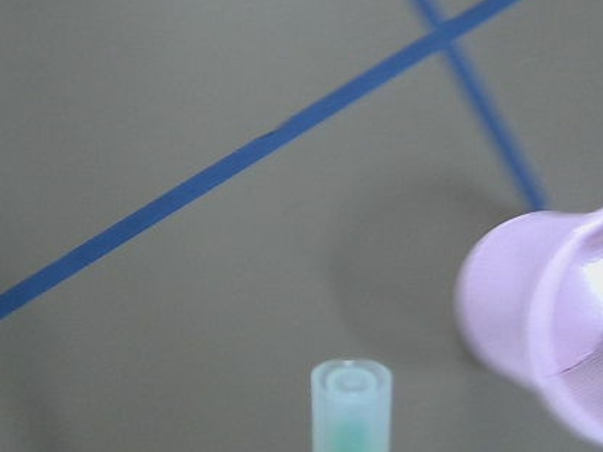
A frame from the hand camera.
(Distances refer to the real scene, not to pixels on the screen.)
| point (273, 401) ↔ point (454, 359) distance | 0.091m. |
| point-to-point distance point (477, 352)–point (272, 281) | 0.108m. |
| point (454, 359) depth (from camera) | 0.351m. |
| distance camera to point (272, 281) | 0.349m. |
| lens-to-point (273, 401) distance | 0.350m. |
